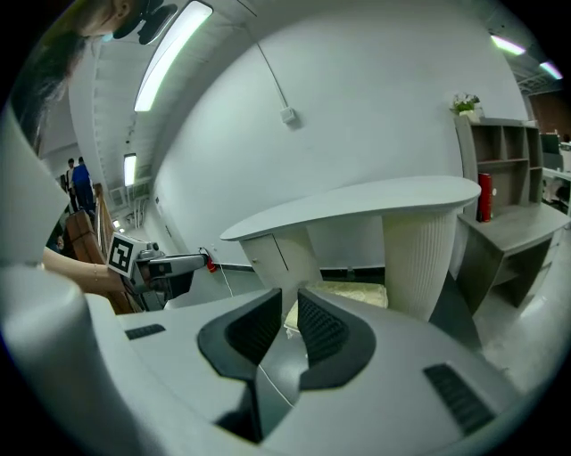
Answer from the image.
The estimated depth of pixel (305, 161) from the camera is 0.897 metres.
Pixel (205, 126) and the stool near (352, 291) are 1.864 metres apart.
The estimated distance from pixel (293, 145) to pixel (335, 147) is 0.301 metres.
